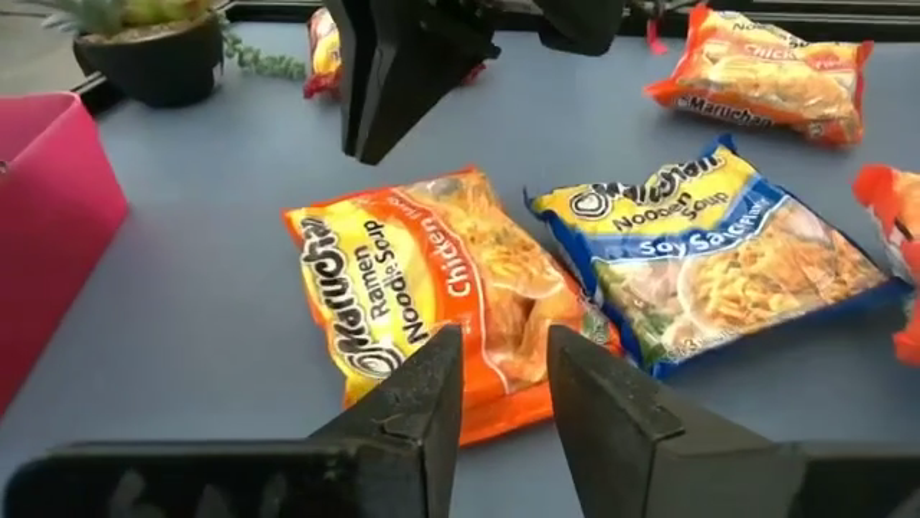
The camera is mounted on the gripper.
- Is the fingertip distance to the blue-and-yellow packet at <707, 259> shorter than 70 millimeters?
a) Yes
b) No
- b) No
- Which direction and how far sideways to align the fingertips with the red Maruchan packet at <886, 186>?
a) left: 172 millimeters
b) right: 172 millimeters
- b) right: 172 millimeters
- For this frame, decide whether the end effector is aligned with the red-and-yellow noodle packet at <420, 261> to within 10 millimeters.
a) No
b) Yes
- a) No
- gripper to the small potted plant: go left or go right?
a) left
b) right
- a) left
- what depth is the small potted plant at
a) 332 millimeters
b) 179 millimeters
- a) 332 millimeters
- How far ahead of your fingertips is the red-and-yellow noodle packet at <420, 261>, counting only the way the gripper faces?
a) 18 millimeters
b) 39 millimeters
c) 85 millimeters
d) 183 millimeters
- c) 85 millimeters
